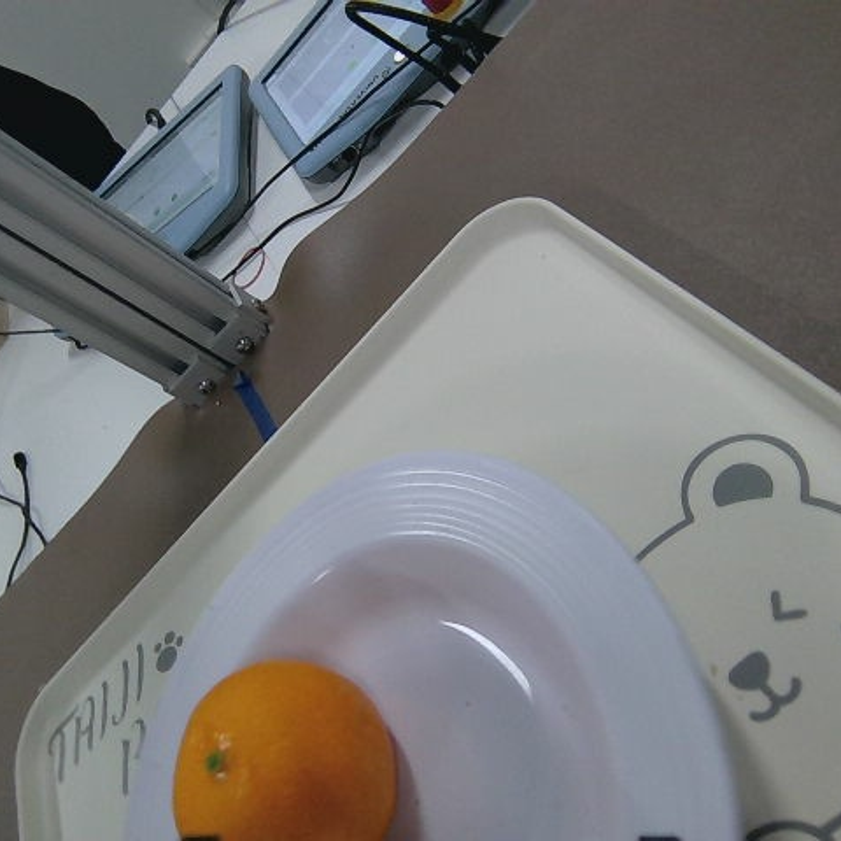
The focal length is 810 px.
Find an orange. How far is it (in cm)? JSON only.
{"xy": [286, 752], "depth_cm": 21.7}
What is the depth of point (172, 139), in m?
0.904
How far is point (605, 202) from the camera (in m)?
0.330
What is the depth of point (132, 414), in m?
0.739
